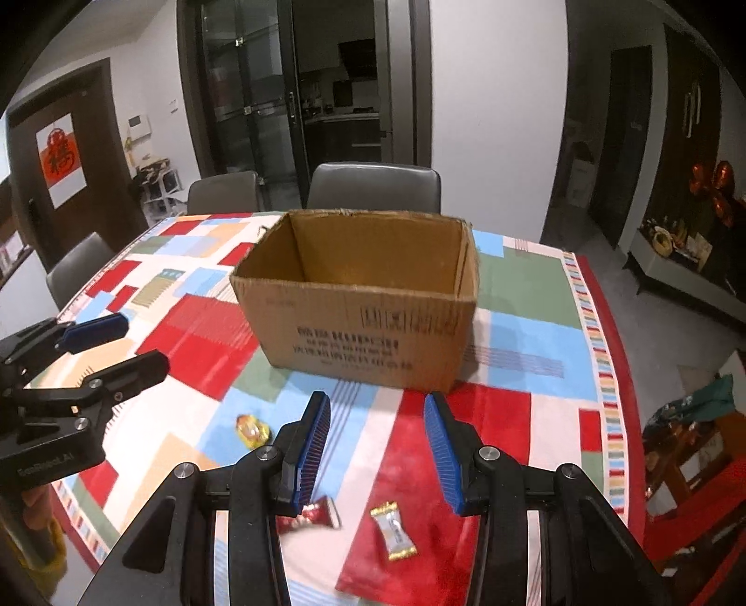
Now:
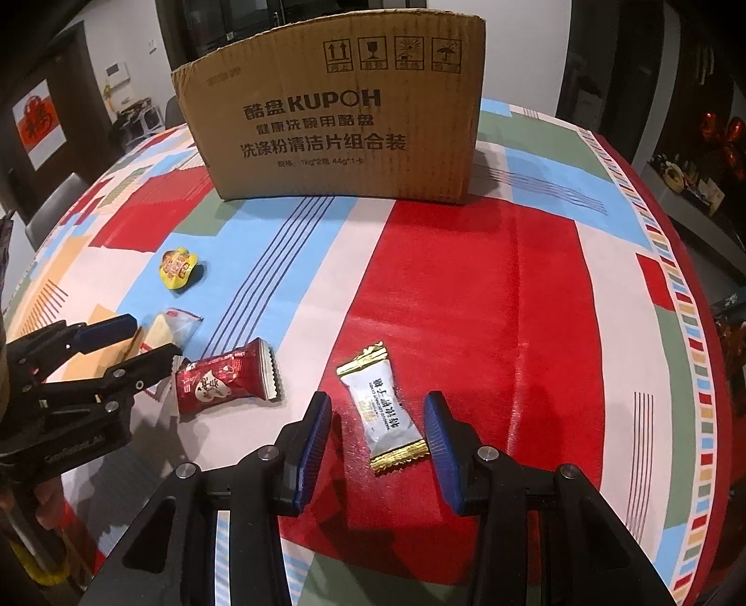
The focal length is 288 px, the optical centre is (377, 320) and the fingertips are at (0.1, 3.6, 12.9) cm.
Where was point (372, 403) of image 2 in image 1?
[389, 530]
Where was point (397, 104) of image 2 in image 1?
[409, 349]
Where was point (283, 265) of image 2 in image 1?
[332, 442]
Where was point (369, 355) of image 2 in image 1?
[388, 506]
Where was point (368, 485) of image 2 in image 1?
[386, 569]
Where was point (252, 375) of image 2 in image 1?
[325, 516]
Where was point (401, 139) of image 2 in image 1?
[410, 365]
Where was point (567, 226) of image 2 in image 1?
[524, 400]
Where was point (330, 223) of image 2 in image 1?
[360, 410]
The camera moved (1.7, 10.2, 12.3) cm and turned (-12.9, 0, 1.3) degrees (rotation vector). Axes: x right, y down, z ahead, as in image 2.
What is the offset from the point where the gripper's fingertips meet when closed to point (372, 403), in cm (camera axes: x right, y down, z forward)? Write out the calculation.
Same point in image 1: (389, 530)
Lens distortion: too large to triangulate
Depth by eye ≈ 12.4 cm
Right of the camera = (x − centre x) × depth ÷ focal length = (372 − 377) × 12.4 ÷ 288 = -0.2 cm
Down from the camera = (y − centre y) × depth ÷ focal length = (403 − 320) × 12.4 ÷ 288 = 3.6 cm
From the fingertips = (right, down, depth) − fingertips = (-0.2, 3.6, 12.4) − (0.1, 3.6, 12.9) = (-0.3, 0.0, -0.5) cm
Would the fingertips close on that exact spot? yes
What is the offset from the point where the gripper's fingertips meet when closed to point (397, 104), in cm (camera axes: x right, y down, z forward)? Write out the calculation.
Same point in image 1: (409, 349)
Lens distortion: too large to triangulate
Depth by eye ≈ 14.4 cm
Right of the camera ≈ 1.3 cm
Down from the camera ≈ -13.7 cm
From the fingertips = (right, down, depth) − fingertips = (1.3, -13.7, 14.4) − (0.1, 3.6, 12.9) = (1.2, -17.3, 1.5) cm
Would the fingertips close on that exact spot? no
